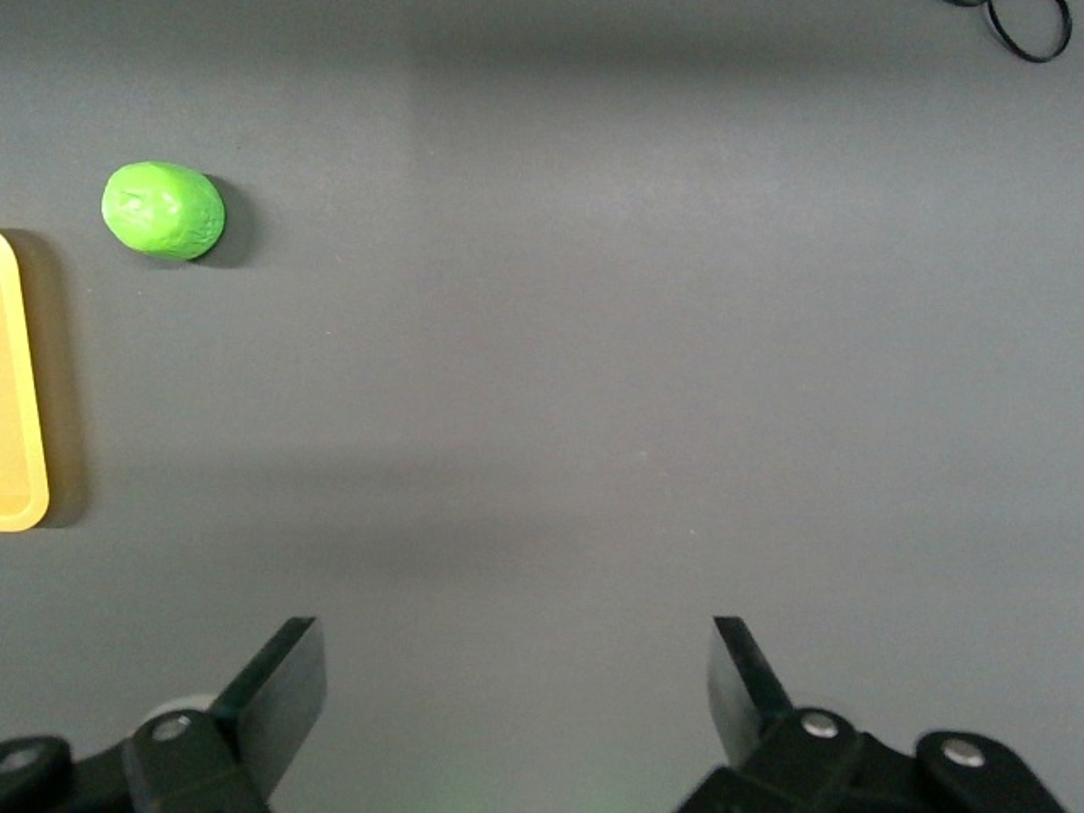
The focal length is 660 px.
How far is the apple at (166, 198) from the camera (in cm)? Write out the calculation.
Actual size: about 7.0 cm
Edges: (154, 257), (173, 165)
Apparent size = sqrt((173 - 154)^2 + (257 - 165)^2) = 94 px
Depth = focal length * actual size / apparent size = 660 * 7.0 / 94 = 49.1 cm
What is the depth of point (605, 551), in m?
0.599
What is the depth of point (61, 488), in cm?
59.1
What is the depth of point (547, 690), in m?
0.628
